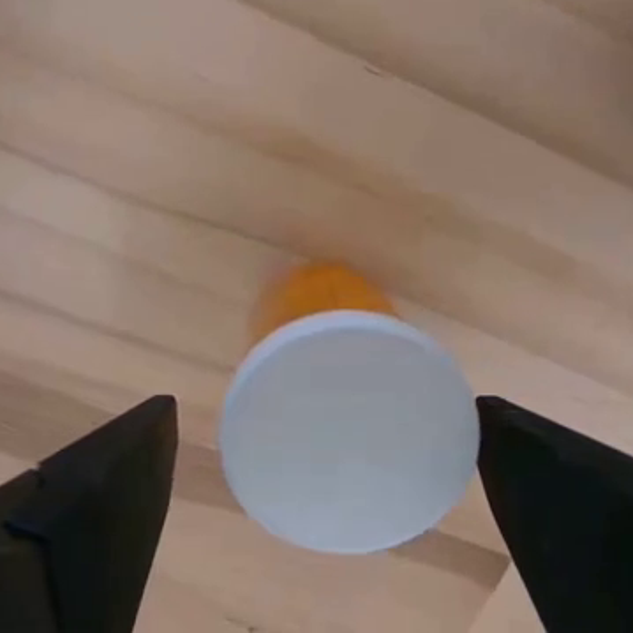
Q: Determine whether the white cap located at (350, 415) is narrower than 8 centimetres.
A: yes
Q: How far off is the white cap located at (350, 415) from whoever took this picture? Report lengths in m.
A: 0.099 metres
